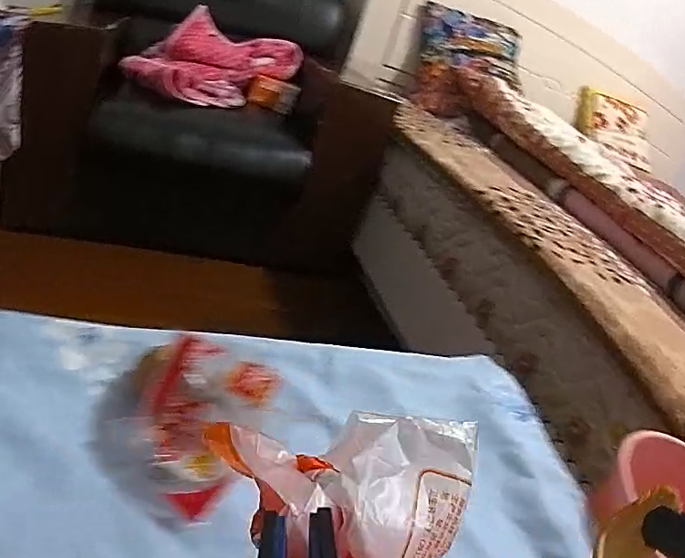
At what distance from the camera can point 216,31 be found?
5.019ft

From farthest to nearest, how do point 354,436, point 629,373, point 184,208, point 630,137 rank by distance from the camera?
point 630,137, point 184,208, point 629,373, point 354,436

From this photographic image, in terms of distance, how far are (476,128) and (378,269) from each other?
1.892 feet

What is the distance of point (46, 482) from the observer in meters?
0.223

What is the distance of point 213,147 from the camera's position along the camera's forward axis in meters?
1.310

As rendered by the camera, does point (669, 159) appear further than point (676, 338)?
Yes

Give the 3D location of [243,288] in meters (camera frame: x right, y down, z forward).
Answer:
(-0.248, 0.021, 1.411)

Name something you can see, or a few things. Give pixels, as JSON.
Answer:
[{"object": "clear plastic bag", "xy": [399, 489]}]

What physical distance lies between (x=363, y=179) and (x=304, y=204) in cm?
16.8

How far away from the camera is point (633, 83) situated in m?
2.203

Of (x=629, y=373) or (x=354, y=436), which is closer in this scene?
(x=354, y=436)

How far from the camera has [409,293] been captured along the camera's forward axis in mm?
1276

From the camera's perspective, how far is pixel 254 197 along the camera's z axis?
140.0 cm

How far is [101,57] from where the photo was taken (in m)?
1.149

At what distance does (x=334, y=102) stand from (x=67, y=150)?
2.134ft

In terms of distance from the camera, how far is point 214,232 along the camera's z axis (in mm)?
1421

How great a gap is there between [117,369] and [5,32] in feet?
3.849

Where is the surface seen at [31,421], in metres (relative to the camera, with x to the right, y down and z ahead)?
(-0.158, 0.067, 0.247)
